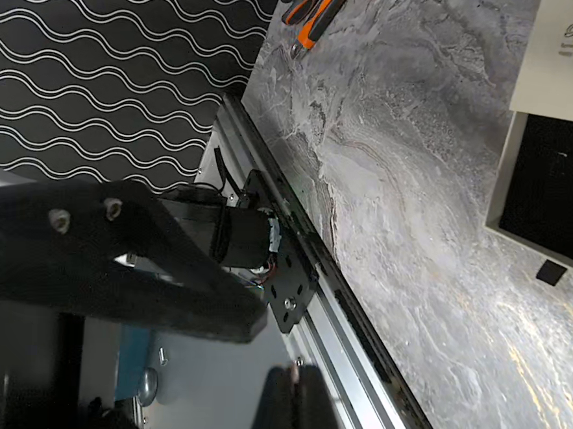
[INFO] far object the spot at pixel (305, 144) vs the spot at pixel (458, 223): The spot at pixel (305, 144).
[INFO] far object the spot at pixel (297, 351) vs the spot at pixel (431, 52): The spot at pixel (297, 351).
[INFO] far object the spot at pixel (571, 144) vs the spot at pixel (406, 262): The spot at pixel (406, 262).
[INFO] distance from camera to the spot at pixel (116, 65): 63.8 cm.
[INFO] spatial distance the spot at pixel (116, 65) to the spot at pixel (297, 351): 46.6 cm.
